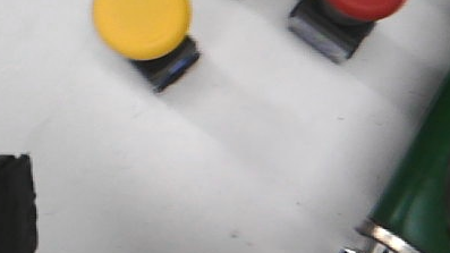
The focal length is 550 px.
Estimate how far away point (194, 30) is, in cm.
28.9
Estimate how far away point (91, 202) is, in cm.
26.5
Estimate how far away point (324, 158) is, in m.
0.28
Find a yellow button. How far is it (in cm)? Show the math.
Position in the image: (142, 6)
Opposite edges: (93, 13), (190, 13)
Size in the image = 190 - 93 = 97 px
Actual size ≈ 3.7 cm
Distance from the camera = focal length * actual size / size in the image = 550 * 3.7 / 97 = 21.0 cm
